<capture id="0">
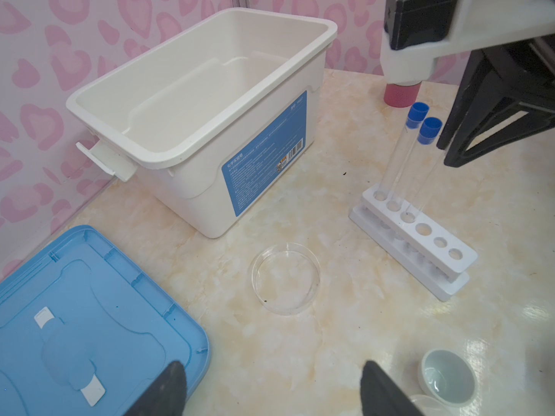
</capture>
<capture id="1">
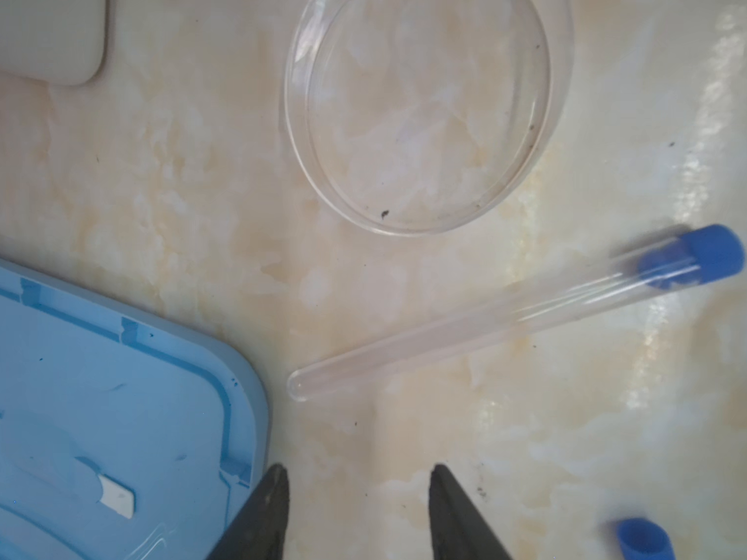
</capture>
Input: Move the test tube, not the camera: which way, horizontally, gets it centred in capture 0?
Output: Left
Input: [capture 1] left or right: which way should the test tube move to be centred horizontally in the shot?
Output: Left
